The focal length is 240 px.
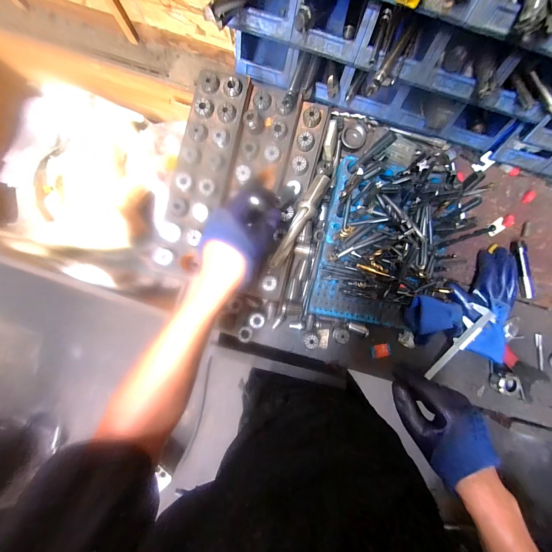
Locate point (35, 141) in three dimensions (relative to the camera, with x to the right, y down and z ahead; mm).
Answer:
(-807, -453, 818)

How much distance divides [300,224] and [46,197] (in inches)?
37.00

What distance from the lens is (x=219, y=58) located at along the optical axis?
0.560 metres

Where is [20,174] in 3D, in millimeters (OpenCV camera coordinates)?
(-842, -334, 802)

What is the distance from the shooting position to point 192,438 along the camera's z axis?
123.3cm

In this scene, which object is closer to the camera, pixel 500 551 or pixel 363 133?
pixel 500 551

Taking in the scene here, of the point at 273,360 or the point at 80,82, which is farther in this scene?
the point at 80,82

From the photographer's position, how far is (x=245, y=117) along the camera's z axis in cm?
42.2

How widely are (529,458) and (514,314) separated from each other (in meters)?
1.465

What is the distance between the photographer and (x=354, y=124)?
18.68 inches

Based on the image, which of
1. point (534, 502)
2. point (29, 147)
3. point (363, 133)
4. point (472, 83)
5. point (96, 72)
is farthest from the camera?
point (534, 502)

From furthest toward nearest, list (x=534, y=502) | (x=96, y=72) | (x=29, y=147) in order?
(x=534, y=502), (x=29, y=147), (x=96, y=72)

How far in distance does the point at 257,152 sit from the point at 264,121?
0.181 ft

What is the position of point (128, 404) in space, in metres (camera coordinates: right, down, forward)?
(-0.172, 0.151, 0.285)

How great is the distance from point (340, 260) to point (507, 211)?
37.0 centimetres

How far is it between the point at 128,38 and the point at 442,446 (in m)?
0.954

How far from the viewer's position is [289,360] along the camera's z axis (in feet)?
1.859

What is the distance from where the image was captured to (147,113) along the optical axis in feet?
2.364

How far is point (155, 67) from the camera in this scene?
0.572 m

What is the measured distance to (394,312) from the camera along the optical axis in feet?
1.574

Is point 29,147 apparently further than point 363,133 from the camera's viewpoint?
Yes

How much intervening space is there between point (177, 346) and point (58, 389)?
60.31 inches

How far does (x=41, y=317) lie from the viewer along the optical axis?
5.066ft
